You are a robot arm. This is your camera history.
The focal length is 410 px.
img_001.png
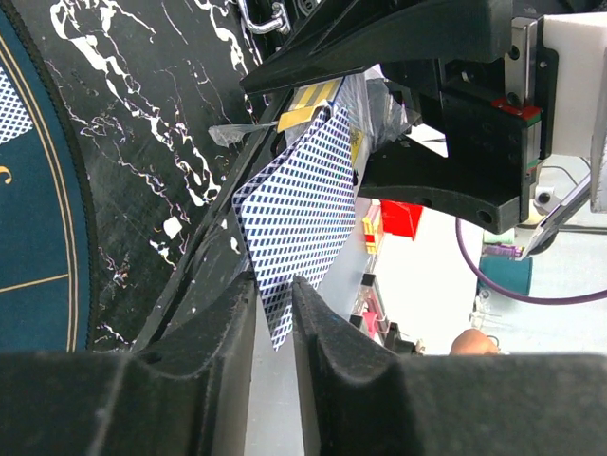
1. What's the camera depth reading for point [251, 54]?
45.8 centimetres
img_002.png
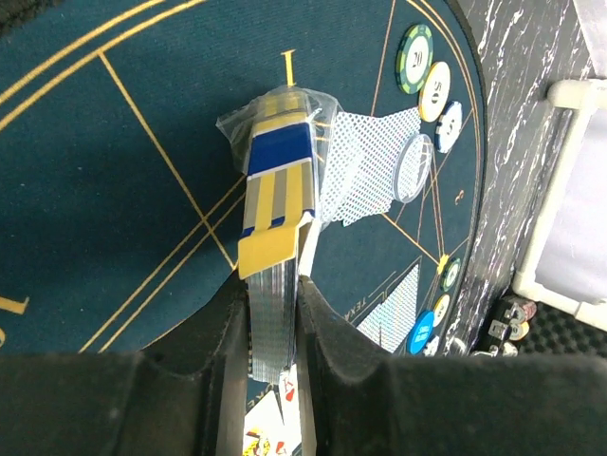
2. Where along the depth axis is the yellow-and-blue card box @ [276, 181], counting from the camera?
12.8 centimetres
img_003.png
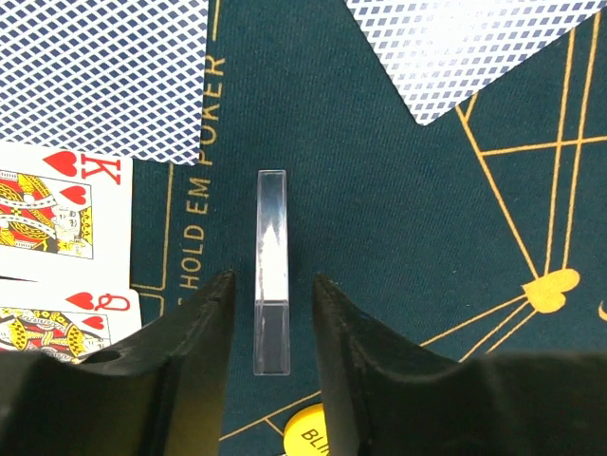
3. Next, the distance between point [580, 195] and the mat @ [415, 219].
6.2 centimetres
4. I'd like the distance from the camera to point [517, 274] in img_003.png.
17.6 centimetres
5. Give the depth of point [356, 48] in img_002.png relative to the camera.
21.5 centimetres
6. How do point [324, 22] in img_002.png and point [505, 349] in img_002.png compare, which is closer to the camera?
point [324, 22] in img_002.png
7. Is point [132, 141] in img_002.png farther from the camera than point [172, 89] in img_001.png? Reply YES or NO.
NO
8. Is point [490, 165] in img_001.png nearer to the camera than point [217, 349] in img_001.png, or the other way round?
point [217, 349] in img_001.png
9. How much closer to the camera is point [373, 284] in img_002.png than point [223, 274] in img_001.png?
13.1 centimetres
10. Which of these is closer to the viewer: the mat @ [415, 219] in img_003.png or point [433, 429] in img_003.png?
point [433, 429] in img_003.png
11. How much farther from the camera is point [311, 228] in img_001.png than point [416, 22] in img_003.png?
3.6 centimetres
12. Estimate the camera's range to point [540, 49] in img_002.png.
47.4 centimetres
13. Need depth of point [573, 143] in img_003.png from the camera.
15.1 centimetres
